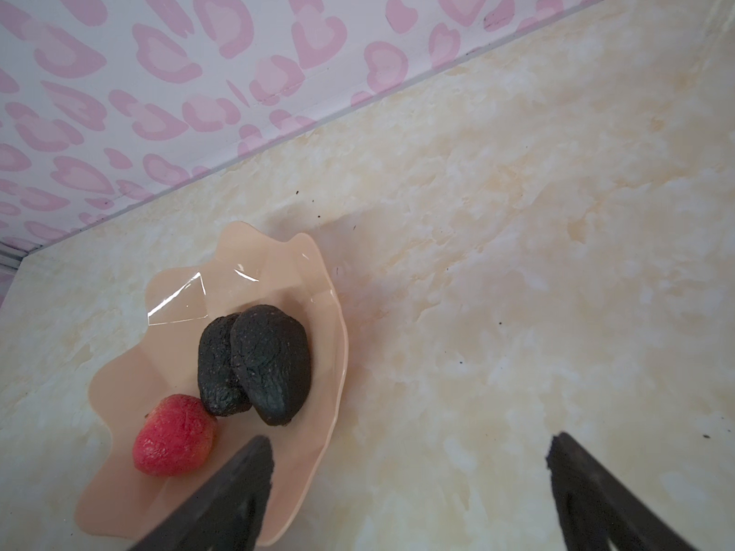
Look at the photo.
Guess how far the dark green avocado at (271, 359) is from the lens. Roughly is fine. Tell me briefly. Looks like 9 in.
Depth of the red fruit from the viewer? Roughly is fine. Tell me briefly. About 9 in from the camera.
